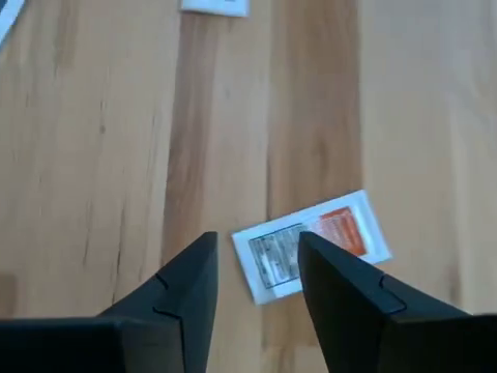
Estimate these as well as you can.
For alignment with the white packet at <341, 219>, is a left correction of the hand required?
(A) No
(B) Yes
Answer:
A
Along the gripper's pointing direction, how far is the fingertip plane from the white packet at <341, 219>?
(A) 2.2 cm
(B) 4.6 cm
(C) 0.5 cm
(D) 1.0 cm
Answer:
B
